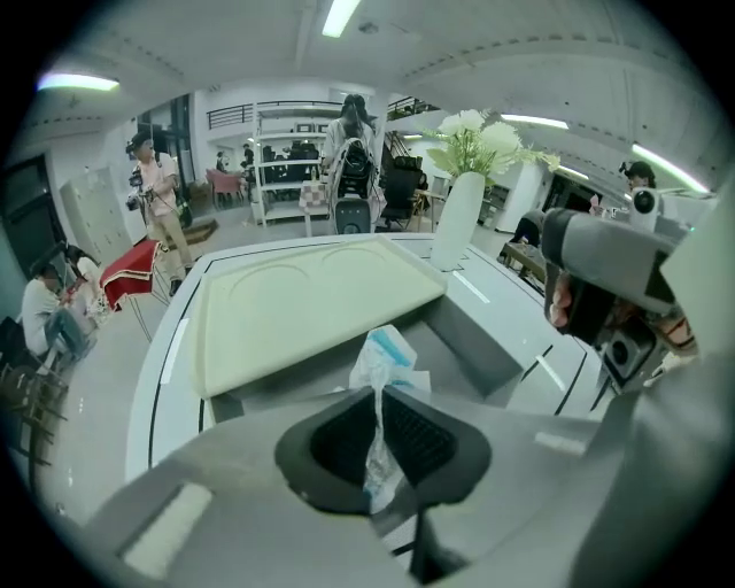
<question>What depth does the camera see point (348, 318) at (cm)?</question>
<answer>That's 14.0cm.</answer>
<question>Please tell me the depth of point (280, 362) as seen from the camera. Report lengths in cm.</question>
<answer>Point (280, 362) sits about 10.5cm away.</answer>
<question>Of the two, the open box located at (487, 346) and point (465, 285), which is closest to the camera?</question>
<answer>The open box located at (487, 346) is in front.</answer>
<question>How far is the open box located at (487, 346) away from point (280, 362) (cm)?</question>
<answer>19.6cm</answer>
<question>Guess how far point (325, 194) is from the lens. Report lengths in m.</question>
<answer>Roughly 1.481m.</answer>
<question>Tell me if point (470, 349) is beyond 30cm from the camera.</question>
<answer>Nope.</answer>
